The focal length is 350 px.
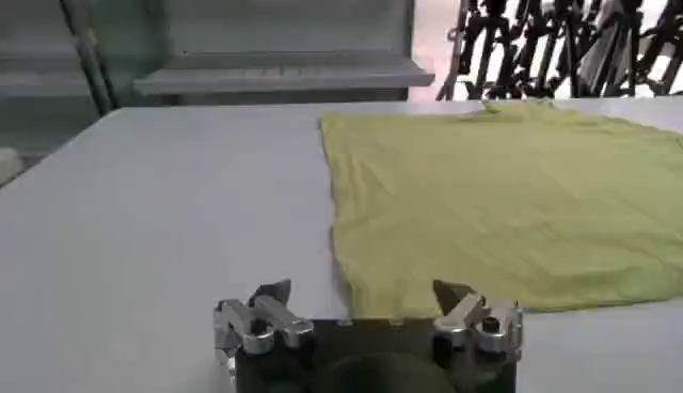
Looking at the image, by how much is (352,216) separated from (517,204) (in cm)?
17.2

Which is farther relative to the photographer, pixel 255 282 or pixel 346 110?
pixel 346 110

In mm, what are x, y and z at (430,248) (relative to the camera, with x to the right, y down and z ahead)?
(75, 40, 300)

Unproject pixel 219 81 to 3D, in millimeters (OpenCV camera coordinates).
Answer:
(-363, -351, 1034)

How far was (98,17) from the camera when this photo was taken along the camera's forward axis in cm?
86.9

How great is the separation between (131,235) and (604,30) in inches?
68.37

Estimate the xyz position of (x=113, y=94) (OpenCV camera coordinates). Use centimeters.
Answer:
(-60.4, -28.0, 92.1)

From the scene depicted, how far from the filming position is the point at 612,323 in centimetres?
24.0

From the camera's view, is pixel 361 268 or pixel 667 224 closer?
pixel 361 268

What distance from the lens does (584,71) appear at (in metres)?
1.462

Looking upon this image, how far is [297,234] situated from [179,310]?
0.112 m

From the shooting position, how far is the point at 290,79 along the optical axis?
105.4 cm

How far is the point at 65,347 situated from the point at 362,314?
0.184 metres

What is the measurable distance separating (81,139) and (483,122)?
1.969 ft

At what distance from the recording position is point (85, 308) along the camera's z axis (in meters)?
0.238

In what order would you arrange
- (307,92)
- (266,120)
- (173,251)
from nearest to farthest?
(173,251), (266,120), (307,92)

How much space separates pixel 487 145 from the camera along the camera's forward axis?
0.486 metres

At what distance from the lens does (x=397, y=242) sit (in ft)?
0.999

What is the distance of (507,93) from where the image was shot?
1265mm

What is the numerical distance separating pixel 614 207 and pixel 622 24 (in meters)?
1.358

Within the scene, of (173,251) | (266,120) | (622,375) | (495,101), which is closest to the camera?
(622,375)

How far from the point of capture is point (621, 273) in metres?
0.276

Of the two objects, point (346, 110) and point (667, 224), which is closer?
point (667, 224)
